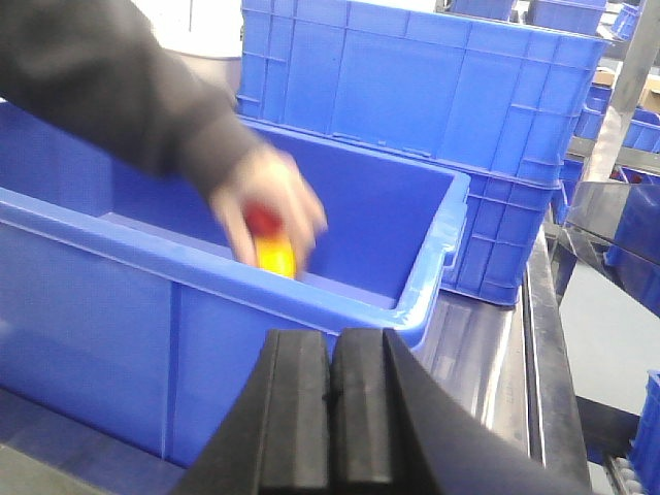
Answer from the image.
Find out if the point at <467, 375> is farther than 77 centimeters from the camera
no
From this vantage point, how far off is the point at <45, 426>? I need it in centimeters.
Around 35.2 centimeters.
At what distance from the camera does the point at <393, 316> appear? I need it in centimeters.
That's 26.0 centimeters.
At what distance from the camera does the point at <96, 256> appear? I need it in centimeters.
Looks like 31.1 centimeters.
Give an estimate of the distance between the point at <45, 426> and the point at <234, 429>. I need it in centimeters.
Roughly 34.1 centimeters in a straight line.
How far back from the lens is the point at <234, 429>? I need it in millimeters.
The depth is 81 millimeters.
